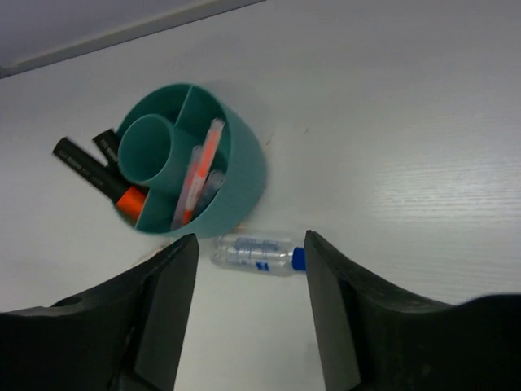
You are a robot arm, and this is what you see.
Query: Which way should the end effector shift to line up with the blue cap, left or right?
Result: right
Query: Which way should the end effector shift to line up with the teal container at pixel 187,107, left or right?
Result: left
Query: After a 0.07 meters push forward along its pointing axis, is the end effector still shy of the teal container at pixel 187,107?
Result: yep
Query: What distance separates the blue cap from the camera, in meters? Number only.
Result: 0.306
